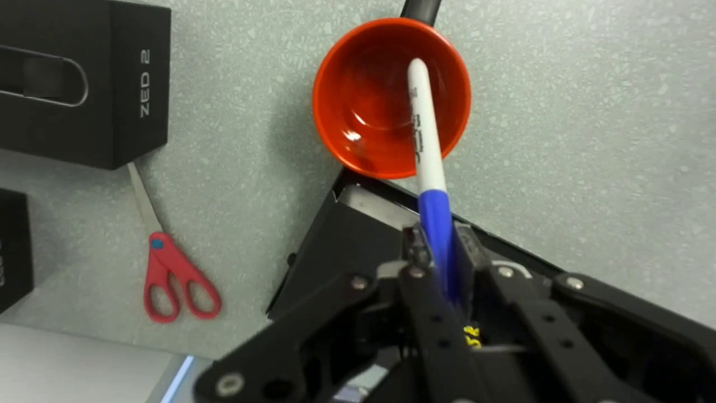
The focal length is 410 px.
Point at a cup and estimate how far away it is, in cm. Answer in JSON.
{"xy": [361, 101], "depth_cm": 30.1}
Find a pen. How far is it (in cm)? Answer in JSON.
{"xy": [433, 200], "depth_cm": 17.2}
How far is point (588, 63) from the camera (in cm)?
29.8
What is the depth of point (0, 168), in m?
0.346
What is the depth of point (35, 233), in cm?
36.9
